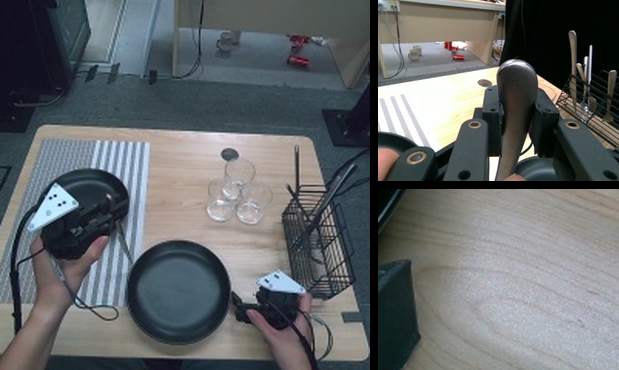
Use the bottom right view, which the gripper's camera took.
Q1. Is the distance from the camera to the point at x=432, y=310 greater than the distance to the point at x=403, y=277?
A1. yes

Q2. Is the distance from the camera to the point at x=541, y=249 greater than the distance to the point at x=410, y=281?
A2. yes

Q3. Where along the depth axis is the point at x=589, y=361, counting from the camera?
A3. I'd say 9.5 cm.

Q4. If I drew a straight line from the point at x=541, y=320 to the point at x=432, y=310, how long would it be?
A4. Approximately 3.3 cm.

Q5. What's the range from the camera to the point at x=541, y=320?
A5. About 10.1 cm from the camera.

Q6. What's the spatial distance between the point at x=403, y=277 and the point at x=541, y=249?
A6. About 4.6 cm, straight-line.

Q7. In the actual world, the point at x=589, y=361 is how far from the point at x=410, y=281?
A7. I'd say 5.3 cm.

